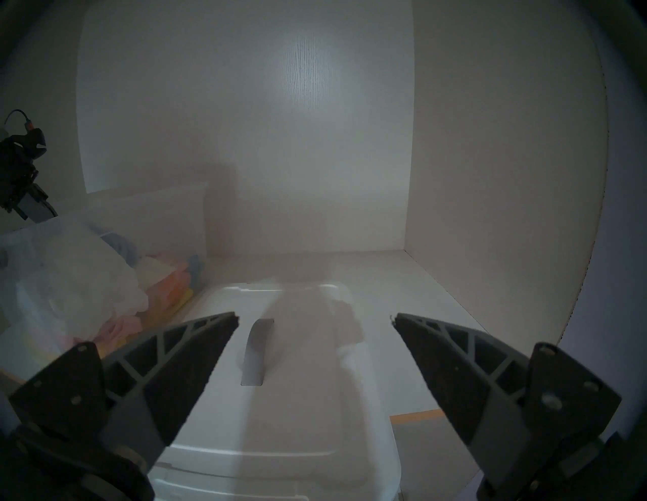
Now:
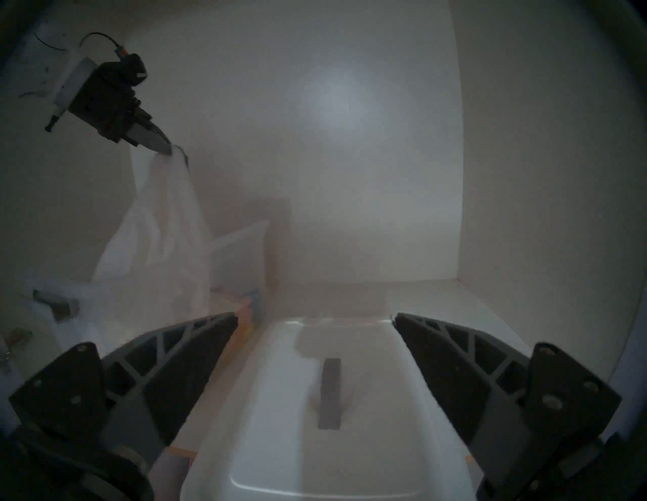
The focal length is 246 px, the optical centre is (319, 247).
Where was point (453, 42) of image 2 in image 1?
[411, 17]
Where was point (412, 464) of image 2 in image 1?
[332, 420]
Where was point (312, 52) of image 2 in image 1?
[266, 16]
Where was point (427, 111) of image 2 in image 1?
[379, 83]
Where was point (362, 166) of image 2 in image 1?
[311, 134]
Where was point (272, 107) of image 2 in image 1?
[222, 68]
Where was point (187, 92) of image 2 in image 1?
[138, 53]
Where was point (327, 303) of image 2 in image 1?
[271, 271]
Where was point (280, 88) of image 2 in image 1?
[231, 49]
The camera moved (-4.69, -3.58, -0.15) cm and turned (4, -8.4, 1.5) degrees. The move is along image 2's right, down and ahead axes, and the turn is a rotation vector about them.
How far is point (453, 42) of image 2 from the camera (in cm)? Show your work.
Same point in image 1: (411, 17)
Lens distortion: too large to triangulate
Depth by eye: about 53.3 cm
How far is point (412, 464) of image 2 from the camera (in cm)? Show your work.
Same point in image 1: (332, 420)
Lens distortion: too large to triangulate
Depth by eye: about 22.0 cm
